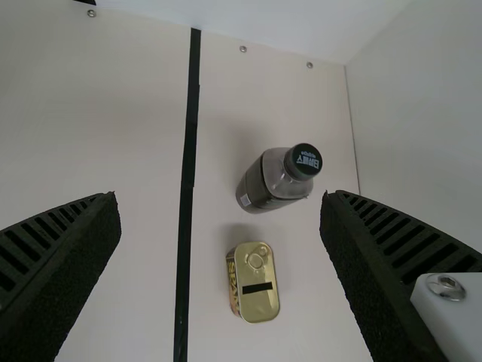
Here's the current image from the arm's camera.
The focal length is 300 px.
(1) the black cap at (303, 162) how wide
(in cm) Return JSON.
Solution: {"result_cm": 4.2}
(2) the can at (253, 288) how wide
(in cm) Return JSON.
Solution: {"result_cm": 6.2}
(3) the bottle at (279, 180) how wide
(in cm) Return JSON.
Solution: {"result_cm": 7.0}
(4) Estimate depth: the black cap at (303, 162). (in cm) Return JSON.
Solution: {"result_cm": 31.8}
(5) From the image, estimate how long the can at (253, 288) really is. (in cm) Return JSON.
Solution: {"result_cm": 10.0}
